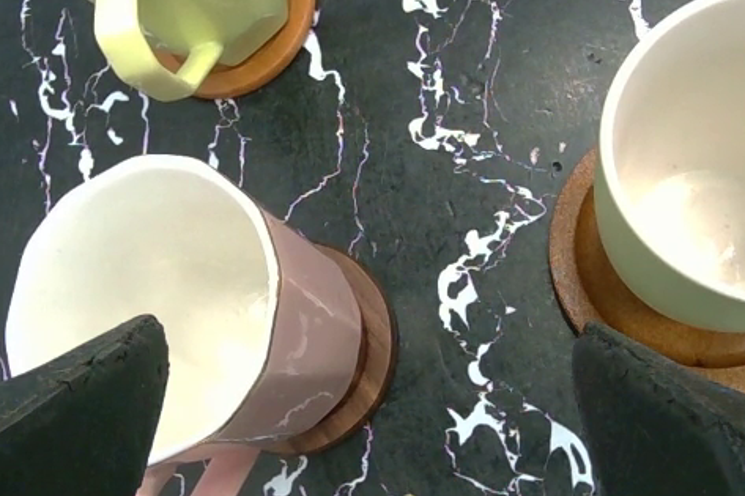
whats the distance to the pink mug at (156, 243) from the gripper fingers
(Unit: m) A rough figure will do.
around 0.09 meters

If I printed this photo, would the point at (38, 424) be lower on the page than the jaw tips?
yes

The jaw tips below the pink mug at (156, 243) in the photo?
yes

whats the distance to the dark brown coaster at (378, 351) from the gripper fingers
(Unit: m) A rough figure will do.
around 0.13 meters

